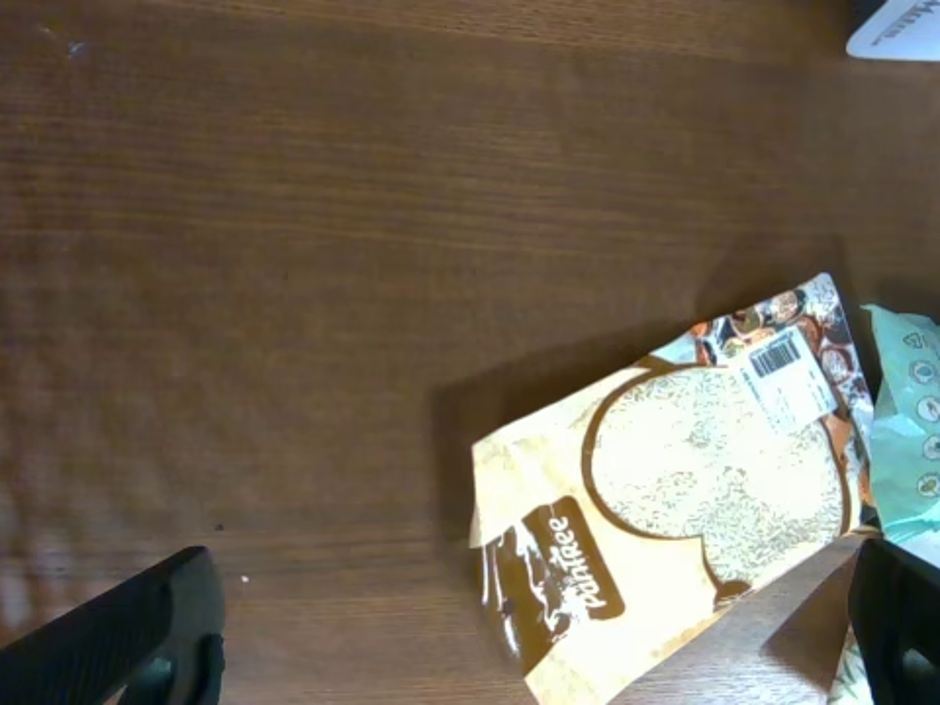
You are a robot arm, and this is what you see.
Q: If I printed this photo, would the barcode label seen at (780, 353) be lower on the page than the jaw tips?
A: No.
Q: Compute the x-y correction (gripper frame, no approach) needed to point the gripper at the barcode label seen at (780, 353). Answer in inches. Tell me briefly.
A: The gripper should go 4.9 in right and 2.9 in down.
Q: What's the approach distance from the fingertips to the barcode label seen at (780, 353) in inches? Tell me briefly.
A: About 9.0 in along the axis.
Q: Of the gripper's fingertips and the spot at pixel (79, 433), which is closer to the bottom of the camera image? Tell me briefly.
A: The gripper's fingertips are nearer the bottom of the camera image than the spot at pixel (79, 433).
